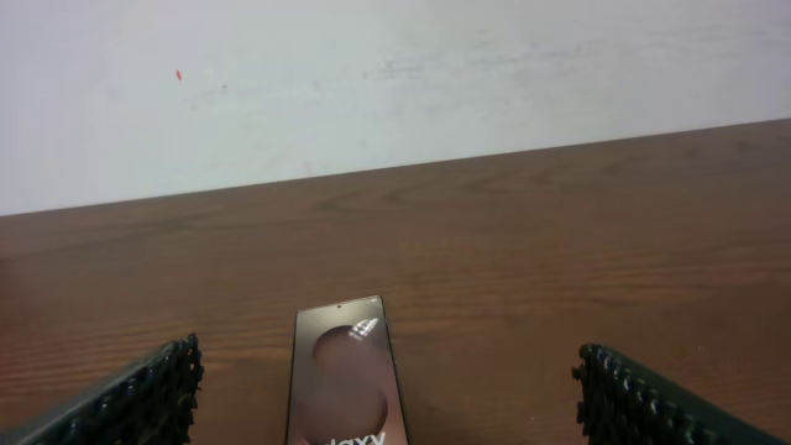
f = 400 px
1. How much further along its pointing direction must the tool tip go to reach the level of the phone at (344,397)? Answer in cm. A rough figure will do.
13 cm
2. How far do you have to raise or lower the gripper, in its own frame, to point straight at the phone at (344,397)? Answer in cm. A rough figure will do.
down: 16 cm
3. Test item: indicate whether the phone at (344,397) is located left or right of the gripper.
left
